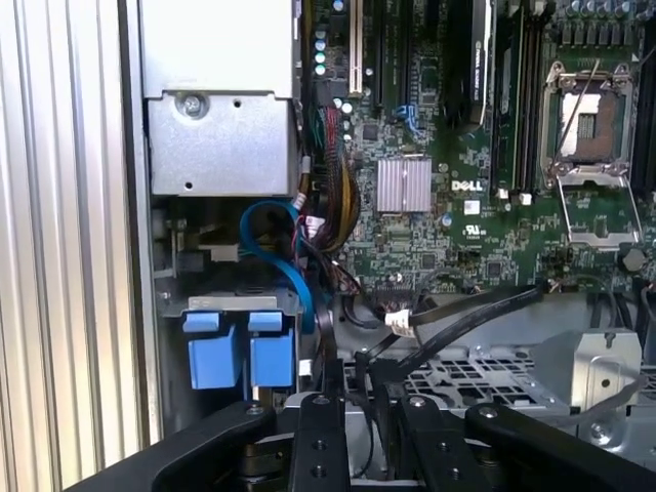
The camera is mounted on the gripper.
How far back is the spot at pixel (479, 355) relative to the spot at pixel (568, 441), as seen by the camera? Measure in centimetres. 27.4 centimetres
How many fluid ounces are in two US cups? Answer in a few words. 16 fluid ounces
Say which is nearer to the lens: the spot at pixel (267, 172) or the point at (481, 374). The spot at pixel (267, 172)
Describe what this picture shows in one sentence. A black robotic gripper hangs over the open inside of a computer, with a green Dell circuit board, bundled cables, metal housings and two blue plastic pieces, beside a ridged metal surface on the left.
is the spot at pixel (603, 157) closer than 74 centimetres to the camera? Yes
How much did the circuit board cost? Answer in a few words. Can't tell from the photo.
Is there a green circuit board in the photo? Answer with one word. Yes
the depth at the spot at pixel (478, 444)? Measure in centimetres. 10.5 centimetres
